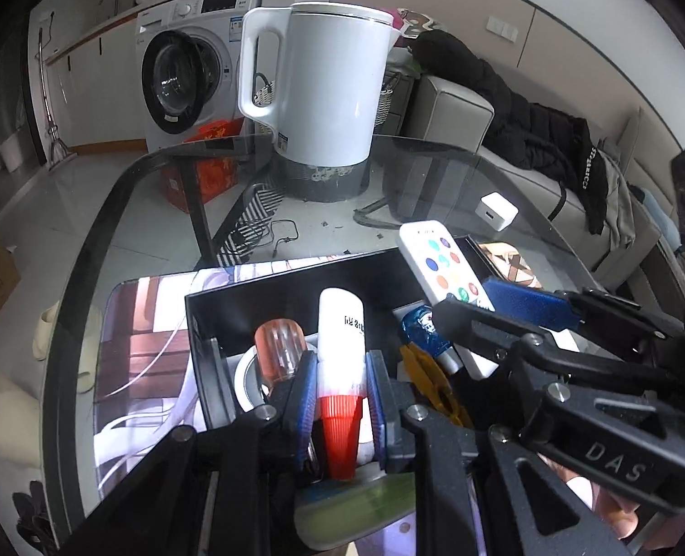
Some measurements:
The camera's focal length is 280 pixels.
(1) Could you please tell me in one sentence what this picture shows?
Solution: A black gripper is holding a white and red tube-like item above an open black box of small objects on a glass table in a home.
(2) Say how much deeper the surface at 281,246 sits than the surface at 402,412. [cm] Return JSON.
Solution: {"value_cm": 17.4}
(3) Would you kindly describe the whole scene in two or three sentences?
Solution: A glass table with a dark rim holds an open black box of assorted small items, a white kettle and a small white cube-shaped item, while black gripper jaws reach in from the front. Behind the table are a white front-loading washing machine on the left and a light-coloured sofa with dark clothing on it on the right. The floor is pale and shiny.
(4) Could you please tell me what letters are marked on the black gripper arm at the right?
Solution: The letters "DAS" are marked on it.
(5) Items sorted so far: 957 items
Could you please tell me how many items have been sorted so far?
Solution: So far, 957 items have been sorted.
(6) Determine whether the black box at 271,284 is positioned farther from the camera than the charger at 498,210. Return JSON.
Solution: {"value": false}
